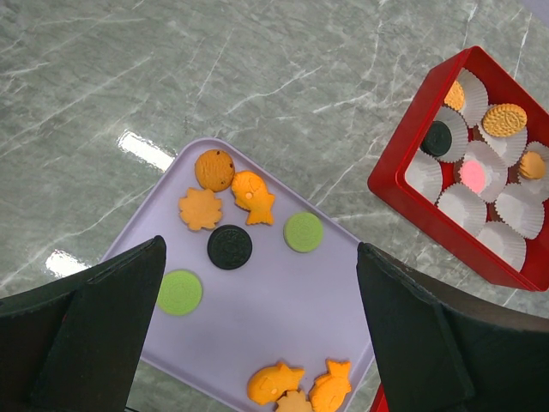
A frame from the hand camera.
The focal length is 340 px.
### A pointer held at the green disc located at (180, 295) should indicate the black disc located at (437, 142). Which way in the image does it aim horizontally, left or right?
right

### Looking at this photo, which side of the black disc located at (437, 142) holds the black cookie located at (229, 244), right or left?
left

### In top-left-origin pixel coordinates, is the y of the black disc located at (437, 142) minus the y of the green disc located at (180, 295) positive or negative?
negative

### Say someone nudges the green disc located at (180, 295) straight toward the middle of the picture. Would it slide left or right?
right

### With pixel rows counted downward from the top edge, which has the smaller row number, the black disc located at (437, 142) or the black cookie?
the black disc

